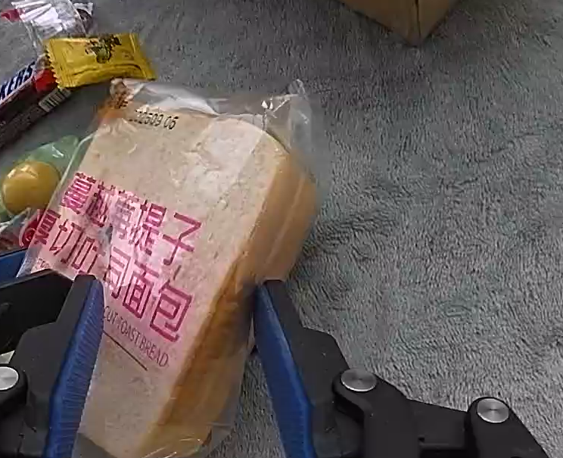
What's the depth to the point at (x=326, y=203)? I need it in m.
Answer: 0.162 metres
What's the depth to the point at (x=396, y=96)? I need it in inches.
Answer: 6.4 inches
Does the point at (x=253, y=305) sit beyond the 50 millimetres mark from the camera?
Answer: Yes
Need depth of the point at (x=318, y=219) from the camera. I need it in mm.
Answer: 162 millimetres
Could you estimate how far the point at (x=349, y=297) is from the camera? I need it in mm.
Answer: 152 millimetres
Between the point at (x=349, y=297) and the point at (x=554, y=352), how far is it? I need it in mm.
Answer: 73 millimetres
